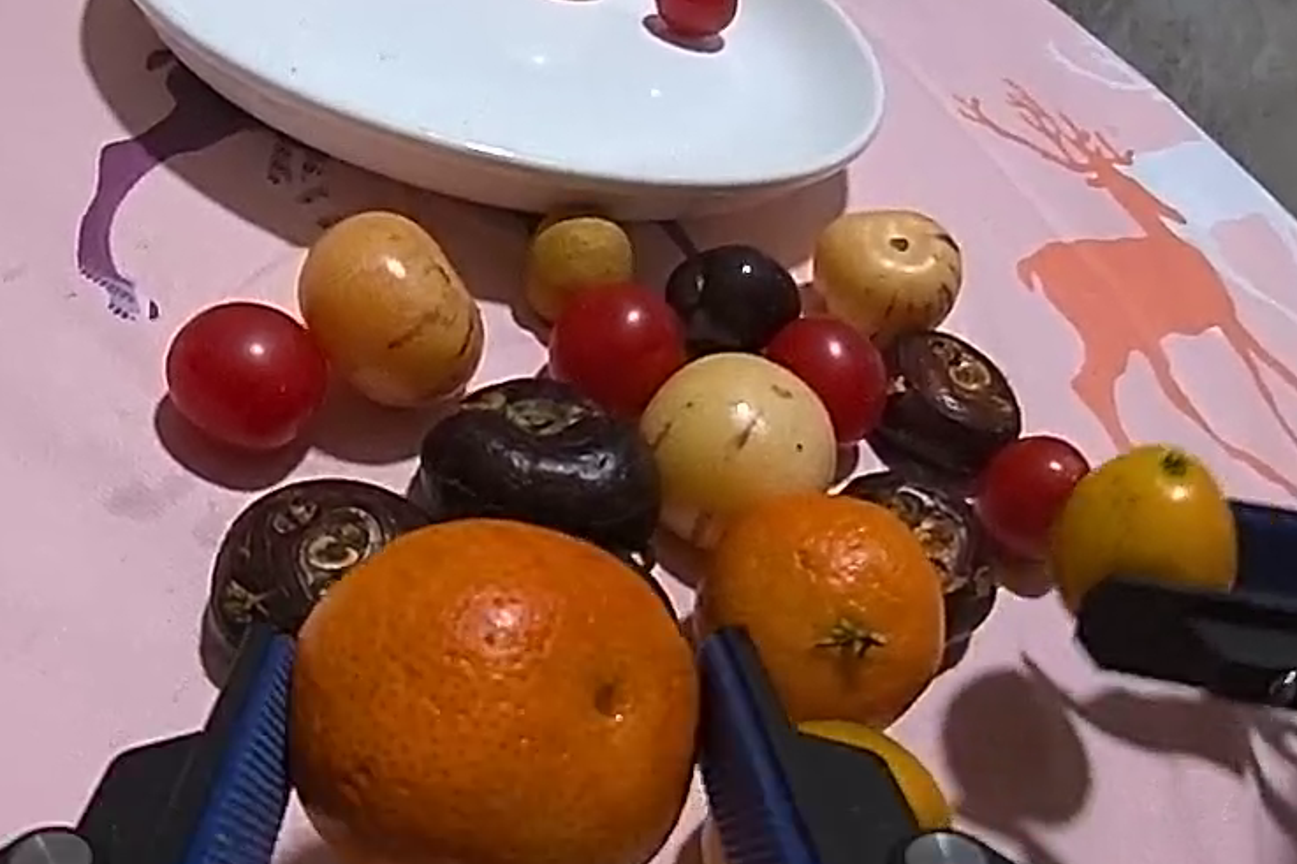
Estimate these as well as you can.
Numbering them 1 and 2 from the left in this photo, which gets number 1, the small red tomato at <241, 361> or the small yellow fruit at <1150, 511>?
The small red tomato.

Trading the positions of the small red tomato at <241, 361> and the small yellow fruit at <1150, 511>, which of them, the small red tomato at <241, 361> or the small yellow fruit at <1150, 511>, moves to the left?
The small yellow fruit.

